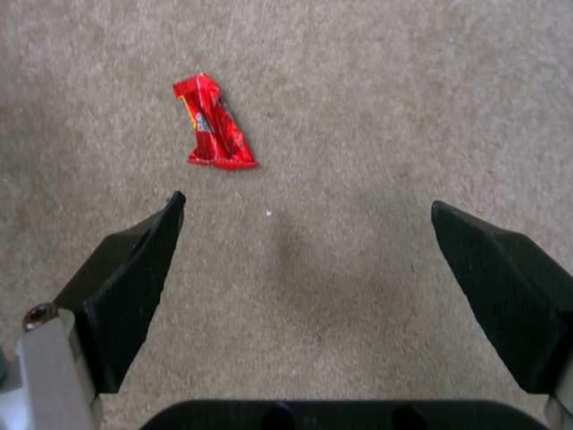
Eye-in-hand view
Operator: How far from the camera would you say the spot at 530,93 is? No need to be exact. Tell me briefly.
Robot: Depth: 0.25 m.
Operator: please estimate depth for the spot at 188,332
No need to be exact. Tell me briefly.
Robot: Approximately 0.22 m.
Operator: Tell me whether the spot at 353,31 is closer to the camera than the spot at 372,340.
Robot: no
Operator: Estimate how far the spot at 372,340 lies from the spot at 187,154 in the physical scene. No need to be exact. Tell me briefly.
Robot: Around 0.19 m.
Operator: Let me know the depth of the spot at 250,116. No need to be exact. Tell me briefly.
Robot: I'd estimate 0.25 m.
